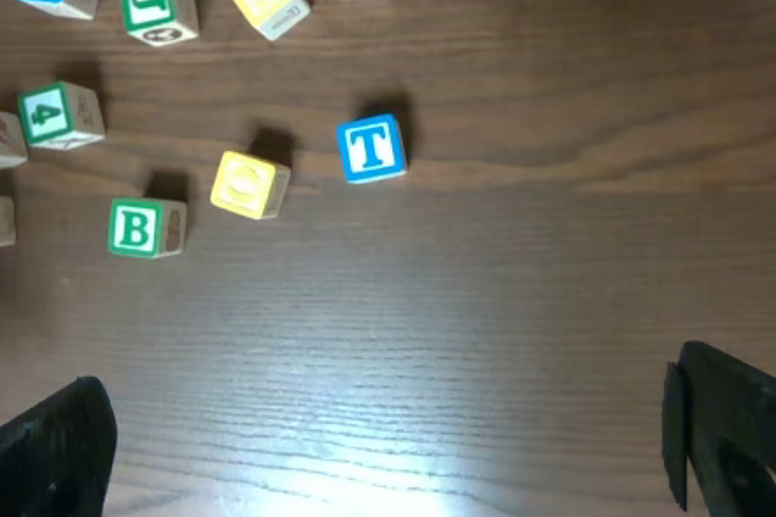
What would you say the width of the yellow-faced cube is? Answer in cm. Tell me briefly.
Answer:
My estimate is 3.9 centimetres.
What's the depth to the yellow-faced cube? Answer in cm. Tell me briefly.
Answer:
I'd say 29.9 centimetres.
